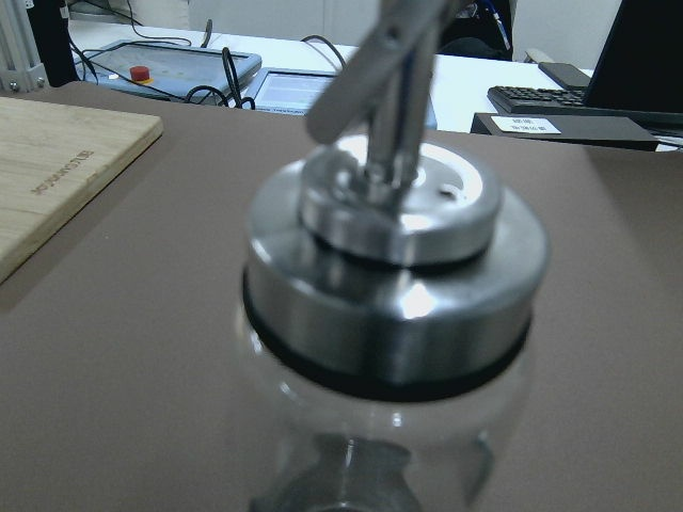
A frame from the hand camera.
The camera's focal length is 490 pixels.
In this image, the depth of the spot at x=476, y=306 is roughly 0.078m.
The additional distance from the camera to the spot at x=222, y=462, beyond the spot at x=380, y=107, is 0.142m.
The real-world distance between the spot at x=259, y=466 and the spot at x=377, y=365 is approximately 0.163m.
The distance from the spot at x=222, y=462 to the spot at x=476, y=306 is 0.179m.
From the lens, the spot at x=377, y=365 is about 0.080m away.
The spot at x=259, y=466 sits 0.218m from the camera.
